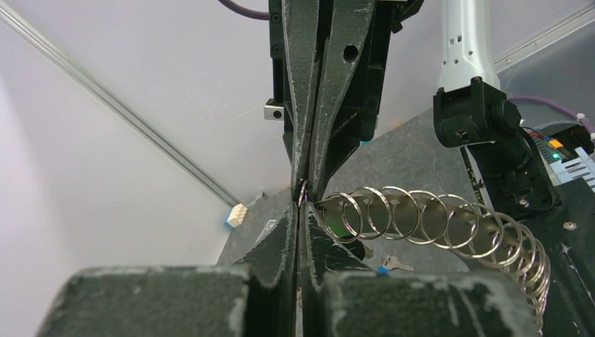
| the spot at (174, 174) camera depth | 38.1 inches. |
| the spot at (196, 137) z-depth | 37.1 inches. |
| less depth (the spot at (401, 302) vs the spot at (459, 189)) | The spot at (401, 302). |
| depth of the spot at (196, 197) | 39.0 inches. |
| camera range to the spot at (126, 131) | 35.9 inches. |
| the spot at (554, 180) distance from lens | 15.2 inches. |
